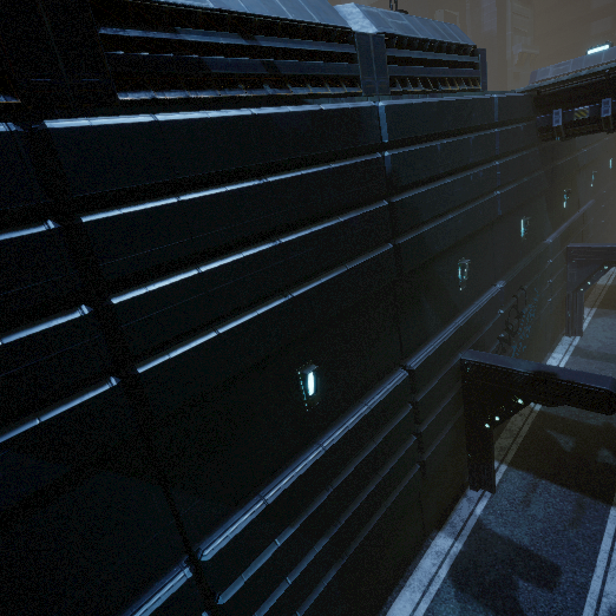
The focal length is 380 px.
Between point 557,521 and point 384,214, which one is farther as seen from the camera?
point 557,521

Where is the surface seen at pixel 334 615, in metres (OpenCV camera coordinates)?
(0.57, 6.76, 8.60)

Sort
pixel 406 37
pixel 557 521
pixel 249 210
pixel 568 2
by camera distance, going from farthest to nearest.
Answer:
pixel 568 2 > pixel 557 521 > pixel 406 37 > pixel 249 210

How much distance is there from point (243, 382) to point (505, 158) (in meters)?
11.4

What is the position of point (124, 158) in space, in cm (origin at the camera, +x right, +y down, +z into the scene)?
(-209, -170, 416)

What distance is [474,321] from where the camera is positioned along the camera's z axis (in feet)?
38.8

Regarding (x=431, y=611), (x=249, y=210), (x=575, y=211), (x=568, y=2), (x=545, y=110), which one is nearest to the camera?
(x=249, y=210)

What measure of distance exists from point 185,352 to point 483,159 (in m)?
10.2

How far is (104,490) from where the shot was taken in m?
4.69

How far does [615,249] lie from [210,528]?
66.9ft

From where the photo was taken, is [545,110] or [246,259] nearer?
[246,259]

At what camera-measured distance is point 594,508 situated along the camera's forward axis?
1163 cm

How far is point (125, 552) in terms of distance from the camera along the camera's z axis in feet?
16.4

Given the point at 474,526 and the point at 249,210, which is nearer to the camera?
the point at 249,210

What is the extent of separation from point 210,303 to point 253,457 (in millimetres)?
2830

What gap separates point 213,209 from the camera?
503cm

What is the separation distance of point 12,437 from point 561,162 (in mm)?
20617

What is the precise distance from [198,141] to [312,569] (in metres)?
7.84

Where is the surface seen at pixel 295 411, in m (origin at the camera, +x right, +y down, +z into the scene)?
(-0.24, 1.87, 6.95)

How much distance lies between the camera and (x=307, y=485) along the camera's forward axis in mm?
7098

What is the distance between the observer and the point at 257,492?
260 inches

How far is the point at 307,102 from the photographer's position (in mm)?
6536

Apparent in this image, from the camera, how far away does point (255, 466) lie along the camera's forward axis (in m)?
6.42
